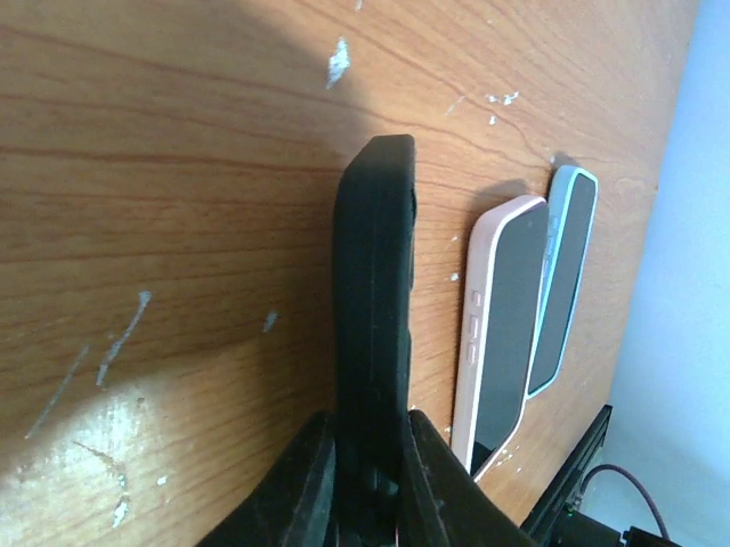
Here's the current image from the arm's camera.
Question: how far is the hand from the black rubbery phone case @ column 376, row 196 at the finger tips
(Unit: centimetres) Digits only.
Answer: 5.4

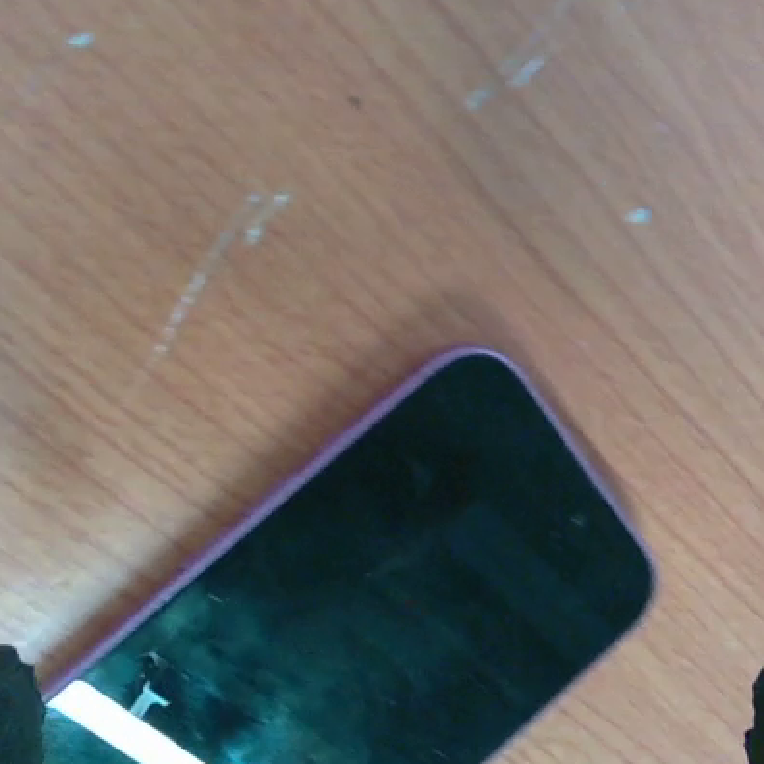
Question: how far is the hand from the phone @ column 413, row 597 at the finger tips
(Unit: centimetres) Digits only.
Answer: 4.7

